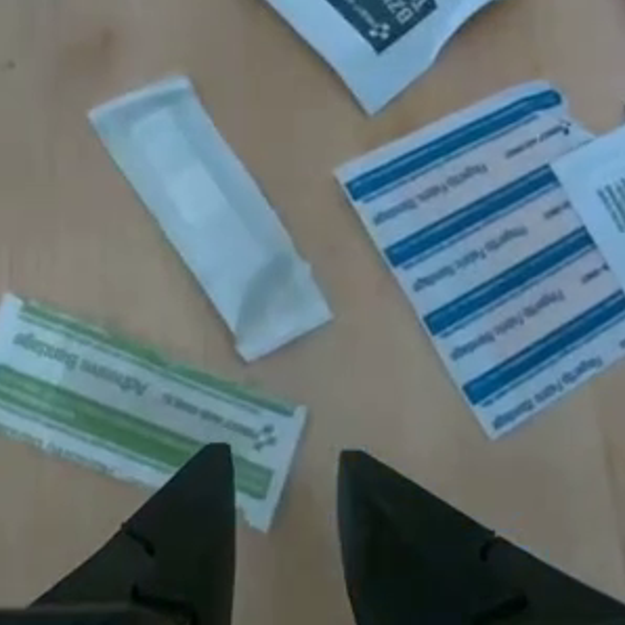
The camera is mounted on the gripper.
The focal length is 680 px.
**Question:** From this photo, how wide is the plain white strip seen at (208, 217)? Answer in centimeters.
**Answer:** 2.1 cm wide.

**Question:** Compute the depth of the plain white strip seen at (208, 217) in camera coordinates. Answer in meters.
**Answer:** I'd say 0.135 m.

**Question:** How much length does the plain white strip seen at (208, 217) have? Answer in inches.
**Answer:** around 2.4 in

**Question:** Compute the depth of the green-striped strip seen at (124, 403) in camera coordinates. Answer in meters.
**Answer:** Roughly 0.125 m.

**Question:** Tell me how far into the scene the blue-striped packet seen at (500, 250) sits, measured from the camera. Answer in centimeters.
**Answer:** 14.2 cm from the camera.

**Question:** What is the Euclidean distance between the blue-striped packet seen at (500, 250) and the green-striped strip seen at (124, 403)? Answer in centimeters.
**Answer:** Best guess: 8.3 cm.

